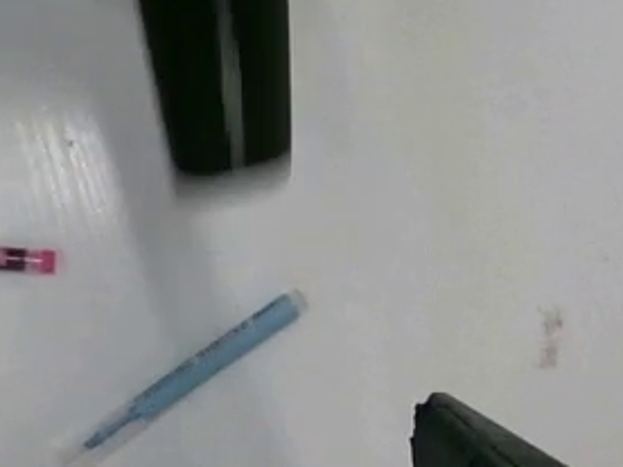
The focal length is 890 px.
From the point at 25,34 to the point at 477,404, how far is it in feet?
0.79

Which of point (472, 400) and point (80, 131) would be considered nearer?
point (80, 131)

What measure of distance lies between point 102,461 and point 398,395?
0.13 meters

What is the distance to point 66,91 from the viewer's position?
1.127 feet

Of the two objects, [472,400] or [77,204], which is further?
[472,400]

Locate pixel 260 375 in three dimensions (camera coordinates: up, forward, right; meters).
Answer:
(-0.059, 0.364, -0.022)

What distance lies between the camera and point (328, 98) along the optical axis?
0.37m

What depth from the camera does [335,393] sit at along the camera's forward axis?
37.2 cm

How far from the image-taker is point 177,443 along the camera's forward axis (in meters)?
0.35

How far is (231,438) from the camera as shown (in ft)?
1.18

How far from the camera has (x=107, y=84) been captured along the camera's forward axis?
34.7cm

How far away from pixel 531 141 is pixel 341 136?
83 mm

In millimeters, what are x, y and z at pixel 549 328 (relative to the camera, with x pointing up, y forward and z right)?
(-42, 395, 101)

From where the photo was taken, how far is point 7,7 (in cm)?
33.8

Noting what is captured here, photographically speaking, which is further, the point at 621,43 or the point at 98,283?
the point at 621,43

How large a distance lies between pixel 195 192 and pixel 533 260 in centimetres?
14.8

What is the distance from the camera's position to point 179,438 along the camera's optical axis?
1.166 feet

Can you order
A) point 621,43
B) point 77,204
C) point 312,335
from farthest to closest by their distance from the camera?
point 621,43
point 312,335
point 77,204

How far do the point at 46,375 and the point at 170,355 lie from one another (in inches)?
1.99

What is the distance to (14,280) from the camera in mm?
339

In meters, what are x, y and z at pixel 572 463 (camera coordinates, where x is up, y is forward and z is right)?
(-0.102, 0.399, 0.113)

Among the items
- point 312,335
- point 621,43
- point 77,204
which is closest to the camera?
point 77,204

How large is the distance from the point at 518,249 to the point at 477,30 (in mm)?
93
